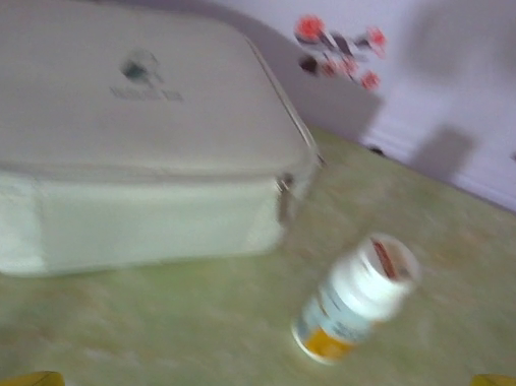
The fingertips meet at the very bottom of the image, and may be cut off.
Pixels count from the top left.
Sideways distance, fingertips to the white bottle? Right by 5.6 centimeters.
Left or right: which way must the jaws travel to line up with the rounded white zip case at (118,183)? Left.
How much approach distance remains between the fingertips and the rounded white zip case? 15.8 centimeters.
